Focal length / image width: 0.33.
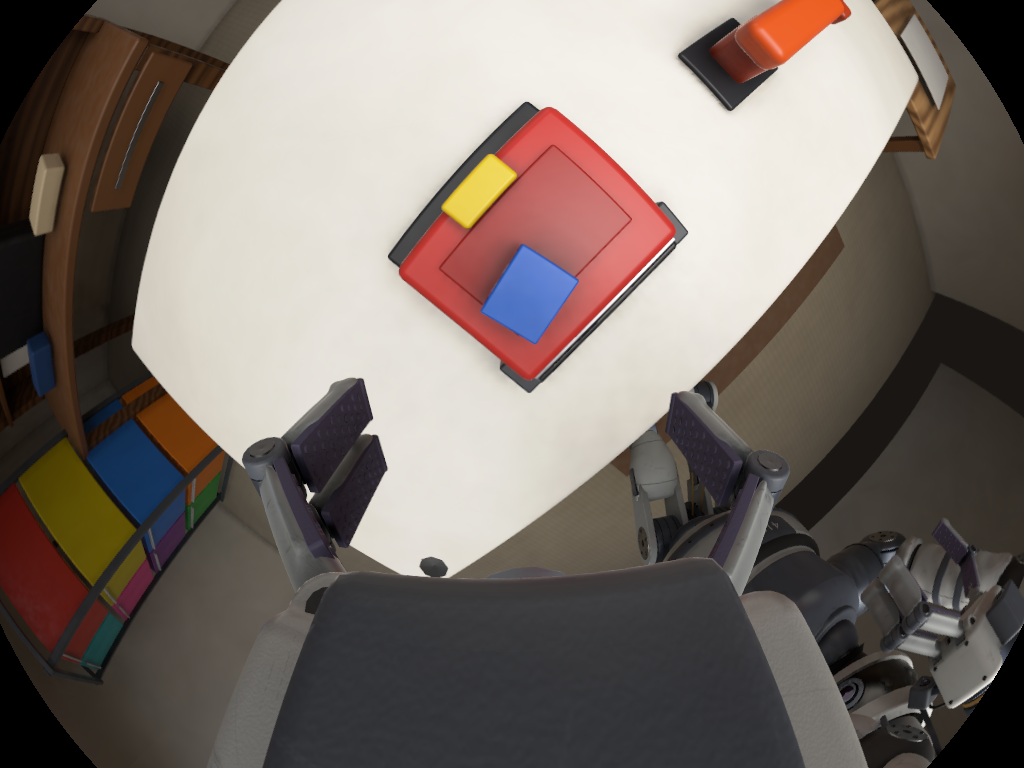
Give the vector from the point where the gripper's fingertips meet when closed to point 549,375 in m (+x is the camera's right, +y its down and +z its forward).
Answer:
(0.038, -0.024, 0.245)

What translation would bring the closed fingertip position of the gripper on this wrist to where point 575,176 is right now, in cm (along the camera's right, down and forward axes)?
(4.6, -17.7, 9.9)

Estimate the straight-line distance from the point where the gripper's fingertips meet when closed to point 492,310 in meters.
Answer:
0.14

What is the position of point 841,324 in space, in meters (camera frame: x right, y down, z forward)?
(1.578, -0.285, 1.070)

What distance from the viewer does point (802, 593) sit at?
24.6 cm

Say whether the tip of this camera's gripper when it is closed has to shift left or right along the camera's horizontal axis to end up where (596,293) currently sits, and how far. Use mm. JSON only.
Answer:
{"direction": "right", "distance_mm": 68}

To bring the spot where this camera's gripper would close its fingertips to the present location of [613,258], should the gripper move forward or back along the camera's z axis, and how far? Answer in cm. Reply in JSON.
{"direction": "forward", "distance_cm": 13.0}

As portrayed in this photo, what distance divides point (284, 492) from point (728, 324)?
443 millimetres

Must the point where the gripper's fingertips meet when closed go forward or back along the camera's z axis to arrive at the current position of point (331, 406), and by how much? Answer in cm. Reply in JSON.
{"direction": "back", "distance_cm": 3.0}

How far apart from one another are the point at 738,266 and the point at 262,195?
577 millimetres

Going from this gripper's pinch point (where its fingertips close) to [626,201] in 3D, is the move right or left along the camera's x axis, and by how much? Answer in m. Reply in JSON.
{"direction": "right", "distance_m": 0.090}

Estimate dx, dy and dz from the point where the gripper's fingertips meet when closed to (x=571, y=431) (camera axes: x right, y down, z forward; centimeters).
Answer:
(7.0, 4.5, 28.5)

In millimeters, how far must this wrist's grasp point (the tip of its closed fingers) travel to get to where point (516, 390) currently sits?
262

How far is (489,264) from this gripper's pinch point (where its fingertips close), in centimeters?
17.1

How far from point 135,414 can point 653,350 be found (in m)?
1.87

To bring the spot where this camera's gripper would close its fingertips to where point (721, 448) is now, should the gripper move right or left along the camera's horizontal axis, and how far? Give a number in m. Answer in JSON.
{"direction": "right", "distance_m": 0.061}

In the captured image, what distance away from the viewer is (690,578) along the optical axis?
1.9 cm

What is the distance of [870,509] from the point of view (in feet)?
4.32

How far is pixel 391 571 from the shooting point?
1.70 metres

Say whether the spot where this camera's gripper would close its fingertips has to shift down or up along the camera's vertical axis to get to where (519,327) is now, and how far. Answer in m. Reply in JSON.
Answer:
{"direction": "up", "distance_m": 0.057}
